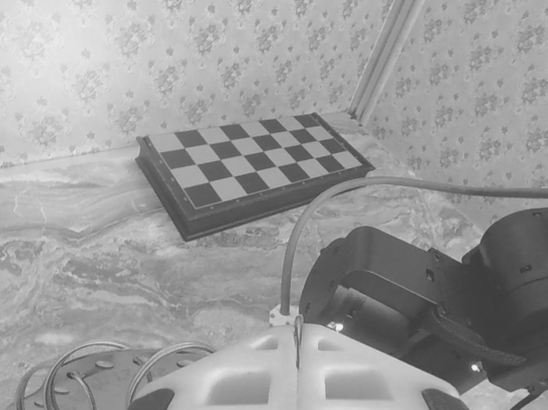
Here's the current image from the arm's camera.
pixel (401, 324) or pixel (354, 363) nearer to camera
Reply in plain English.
Pixel (354, 363) is the nearer one.

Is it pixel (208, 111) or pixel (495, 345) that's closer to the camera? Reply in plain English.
That would be pixel (495, 345).

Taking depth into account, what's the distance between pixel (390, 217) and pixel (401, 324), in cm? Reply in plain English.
47.2 cm or so.

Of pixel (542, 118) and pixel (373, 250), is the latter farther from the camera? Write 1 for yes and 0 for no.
0

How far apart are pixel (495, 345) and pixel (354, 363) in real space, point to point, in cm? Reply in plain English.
Approximately 17.3 cm.

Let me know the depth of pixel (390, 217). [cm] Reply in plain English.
67.1 cm, roughly.

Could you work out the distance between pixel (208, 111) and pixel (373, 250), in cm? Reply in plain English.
Roughly 55.5 cm in a straight line.

